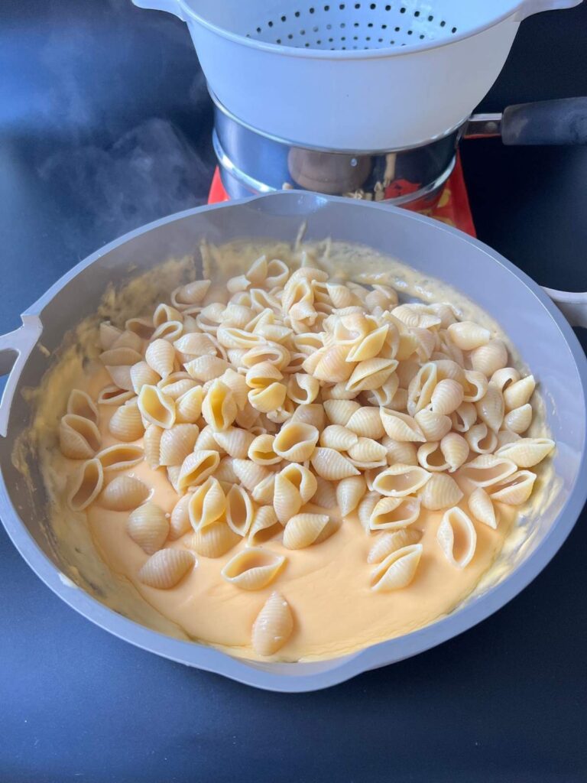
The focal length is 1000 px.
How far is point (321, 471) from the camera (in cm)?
50.0
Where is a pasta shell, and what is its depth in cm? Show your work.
Pixel: (272, 625)
Edge pixels: (263, 655), (281, 596)
Span in pixels = sqrt((281 - 263)^2 + (655 - 596)^2) = 62 px
Physical span ≈ 2.8 cm
Distance = focal length * physical span / span in pixels = 1000 * 2.8 / 62 = 45.2 cm
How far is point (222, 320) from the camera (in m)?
0.562
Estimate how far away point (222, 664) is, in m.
0.397
